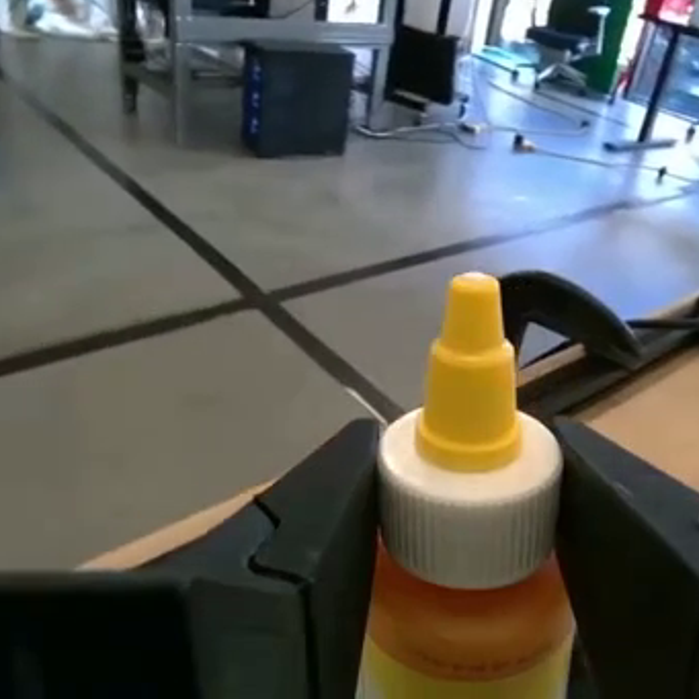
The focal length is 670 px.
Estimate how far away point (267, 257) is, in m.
2.205
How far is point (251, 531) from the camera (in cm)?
6.8
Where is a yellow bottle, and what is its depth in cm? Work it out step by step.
Position in the image: (470, 618)
Edges: (382, 482), (555, 497)
Size in pixels = √((555 - 382)² + (497 - 482)²) = 174 px
True size ≈ 2.4 cm
Depth = focal length × true size / size in pixels = 670 × 2.4 / 174 = 9.2 cm
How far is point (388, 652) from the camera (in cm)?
9.5
